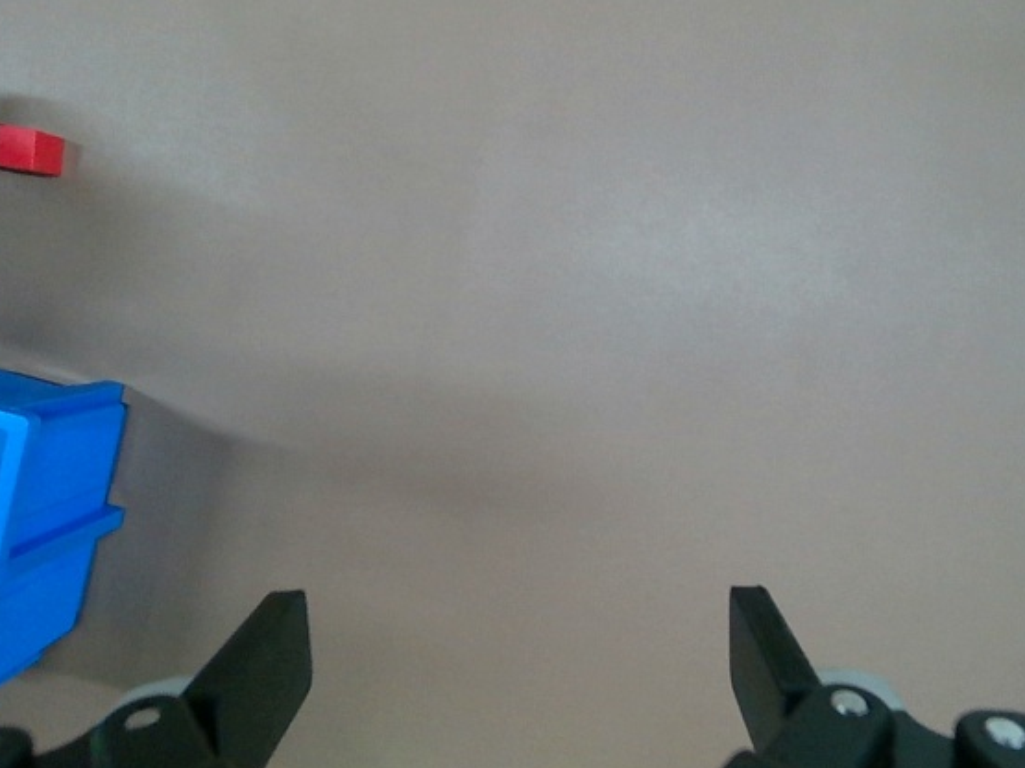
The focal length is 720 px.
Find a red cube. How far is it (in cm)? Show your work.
Location: (28, 150)
Edge pixels: (25, 173), (30, 129)
Span in the image = √((30 - 25)² + (173 - 129)²) = 44 px
Real span ≈ 3.9 cm
Distance from the camera = focal length × real span / span in the image = 720 × 3.9 / 44 = 63.8 cm
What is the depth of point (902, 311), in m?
0.643
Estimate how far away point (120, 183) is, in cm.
66.2
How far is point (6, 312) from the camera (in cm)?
67.1
